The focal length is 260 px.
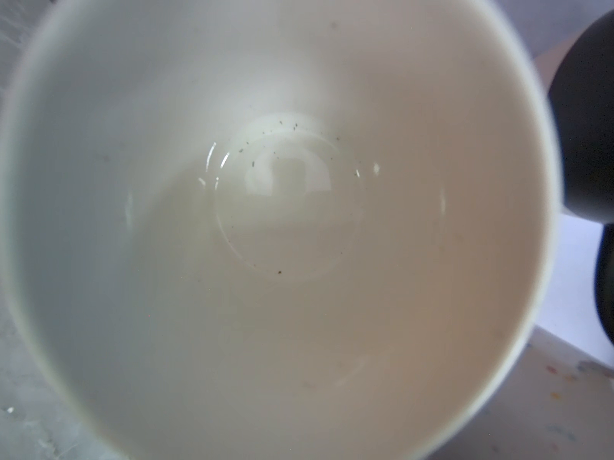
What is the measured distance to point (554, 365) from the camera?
3.10 inches

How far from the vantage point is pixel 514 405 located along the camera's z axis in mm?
71

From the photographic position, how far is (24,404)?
0.138 m

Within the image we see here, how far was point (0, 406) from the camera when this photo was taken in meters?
0.137

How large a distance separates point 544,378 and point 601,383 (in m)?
0.013

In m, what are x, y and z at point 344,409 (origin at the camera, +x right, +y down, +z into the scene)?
(0.010, 0.044, 0.068)

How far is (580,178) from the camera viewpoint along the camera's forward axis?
8.8cm

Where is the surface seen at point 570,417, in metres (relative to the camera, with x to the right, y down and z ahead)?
(0.065, 0.043, 0.064)

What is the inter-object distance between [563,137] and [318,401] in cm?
11.5

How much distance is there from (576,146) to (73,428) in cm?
25.8

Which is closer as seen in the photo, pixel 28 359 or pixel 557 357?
pixel 557 357

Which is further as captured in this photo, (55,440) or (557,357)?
(55,440)

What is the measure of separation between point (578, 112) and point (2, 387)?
27.6cm

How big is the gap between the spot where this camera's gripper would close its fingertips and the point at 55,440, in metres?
0.156

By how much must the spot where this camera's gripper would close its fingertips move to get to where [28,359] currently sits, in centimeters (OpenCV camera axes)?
(-14.3, 1.3, 3.9)

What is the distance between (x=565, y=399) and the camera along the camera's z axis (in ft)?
0.223

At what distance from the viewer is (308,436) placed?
0.062 meters

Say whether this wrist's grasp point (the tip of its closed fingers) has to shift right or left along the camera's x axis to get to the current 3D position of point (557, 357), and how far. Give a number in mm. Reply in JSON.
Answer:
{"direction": "right", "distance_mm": 80}

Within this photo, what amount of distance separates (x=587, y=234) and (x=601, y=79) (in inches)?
3.79

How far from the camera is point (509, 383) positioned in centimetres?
7.6

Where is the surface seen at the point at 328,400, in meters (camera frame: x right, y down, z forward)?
(0.006, 0.043, 0.071)

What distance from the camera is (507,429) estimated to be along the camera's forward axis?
2.65 inches
